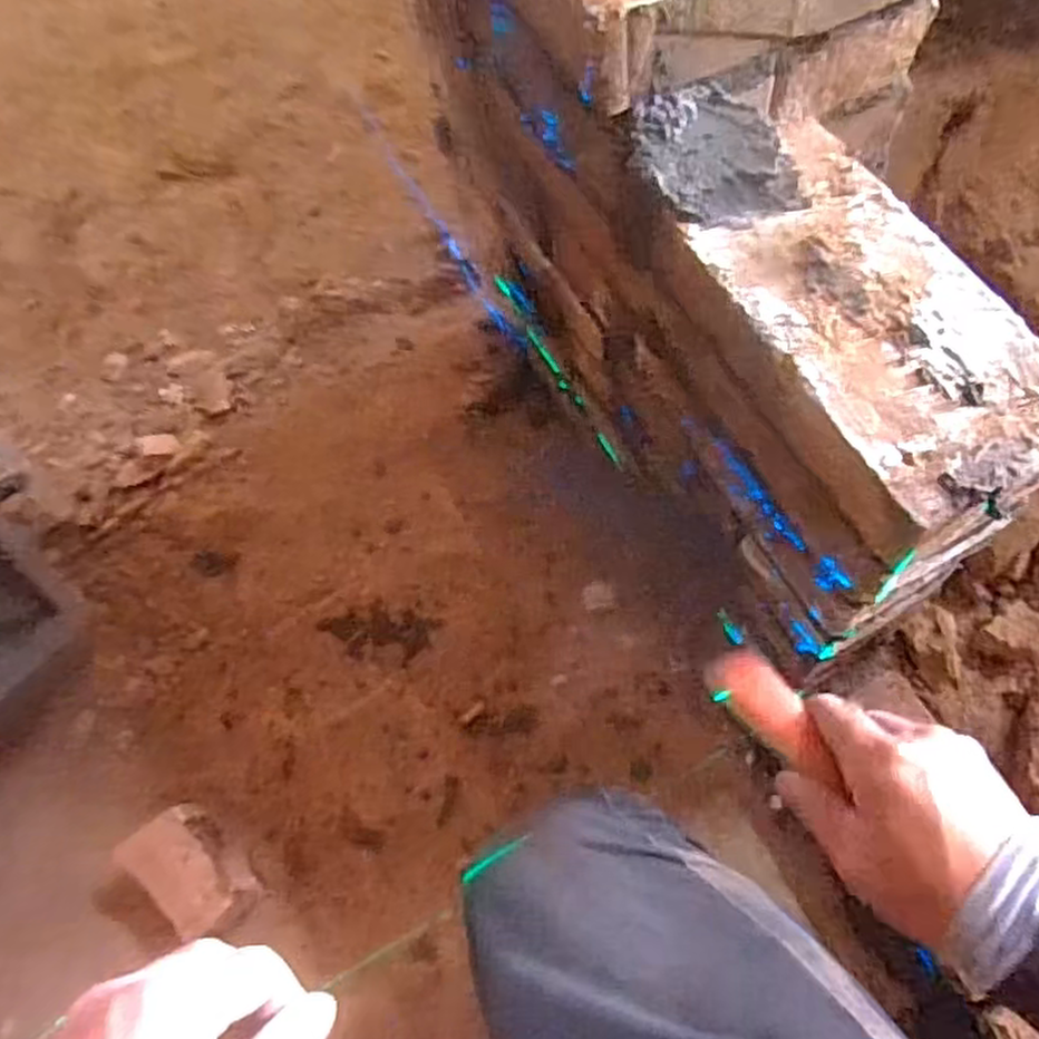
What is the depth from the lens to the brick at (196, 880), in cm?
71.0
